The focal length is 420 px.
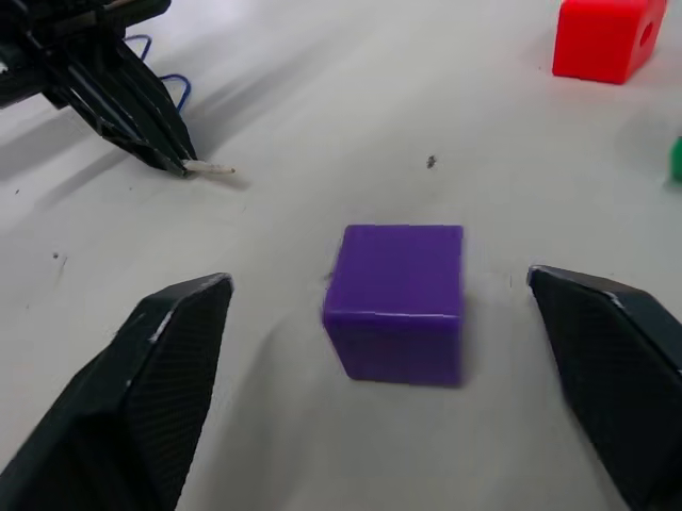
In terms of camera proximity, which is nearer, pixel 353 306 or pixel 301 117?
pixel 353 306

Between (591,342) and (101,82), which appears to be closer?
(591,342)

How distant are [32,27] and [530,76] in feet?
0.718

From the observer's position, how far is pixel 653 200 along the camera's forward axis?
0.416ft

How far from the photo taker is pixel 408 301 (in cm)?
8.3

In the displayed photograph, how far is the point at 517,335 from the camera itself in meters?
0.104

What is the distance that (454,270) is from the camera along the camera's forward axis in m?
0.085

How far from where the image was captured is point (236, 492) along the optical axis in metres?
0.092

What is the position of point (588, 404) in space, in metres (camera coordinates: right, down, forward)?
(0.046, 0.028, 0.077)

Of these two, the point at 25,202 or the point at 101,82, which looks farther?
the point at 25,202

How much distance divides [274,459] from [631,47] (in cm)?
19.6

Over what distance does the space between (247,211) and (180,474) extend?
4.34 inches

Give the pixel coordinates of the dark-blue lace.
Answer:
(189, 87)

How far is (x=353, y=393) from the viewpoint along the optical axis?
0.104m

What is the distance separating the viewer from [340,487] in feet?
0.294

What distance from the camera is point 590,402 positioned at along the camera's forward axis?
7.7 centimetres

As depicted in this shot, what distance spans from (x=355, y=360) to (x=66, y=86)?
0.592 ft

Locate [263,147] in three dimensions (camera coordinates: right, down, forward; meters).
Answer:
(-0.037, -0.051, 0.200)
